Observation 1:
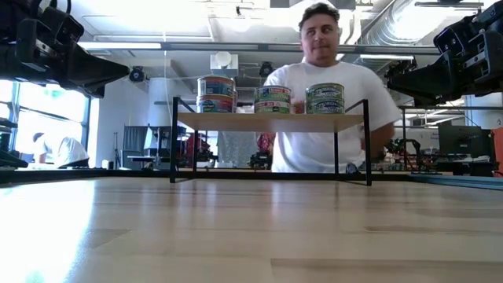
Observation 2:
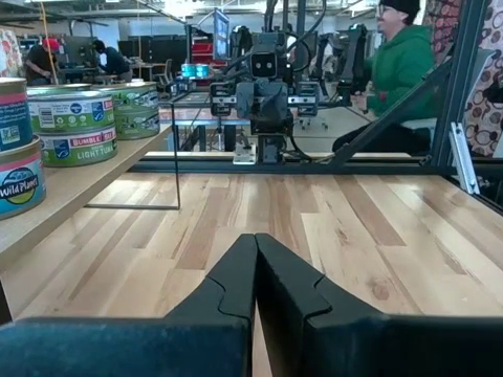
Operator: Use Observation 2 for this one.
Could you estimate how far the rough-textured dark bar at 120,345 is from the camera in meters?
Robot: 0.034
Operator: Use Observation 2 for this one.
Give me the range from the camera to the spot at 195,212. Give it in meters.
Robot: 0.570
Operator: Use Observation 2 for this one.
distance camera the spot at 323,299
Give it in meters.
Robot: 0.065
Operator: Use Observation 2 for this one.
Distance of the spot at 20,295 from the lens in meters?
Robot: 0.361
